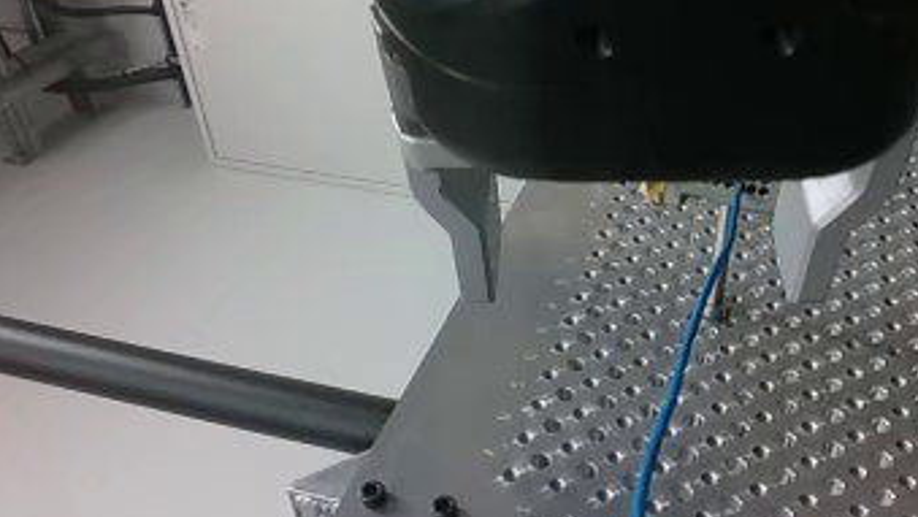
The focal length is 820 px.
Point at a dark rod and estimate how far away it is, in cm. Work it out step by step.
Position in the image: (274, 407)
Opposite edges: (183, 414), (194, 361)
Apparent size = √((194 - 183)² + (414 - 361)²) = 54 px
Actual size ≈ 2.7 cm
Depth = focal length × actual size / apparent size = 820 × 2.7 / 54 = 41.0 cm
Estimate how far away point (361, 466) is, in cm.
34.7
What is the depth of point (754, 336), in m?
0.419
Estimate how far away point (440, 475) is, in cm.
34.5
